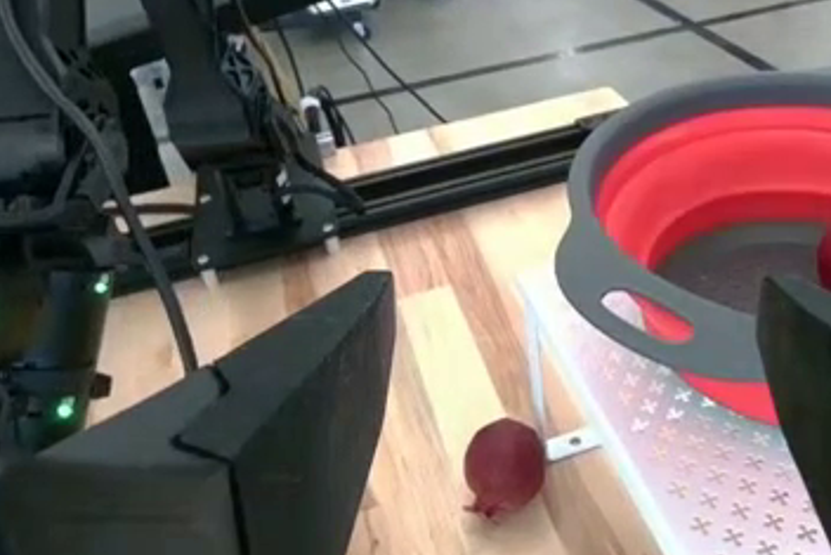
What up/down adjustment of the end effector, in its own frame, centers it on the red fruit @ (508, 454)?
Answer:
0.242 m down.
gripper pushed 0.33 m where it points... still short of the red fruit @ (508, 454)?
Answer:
No.
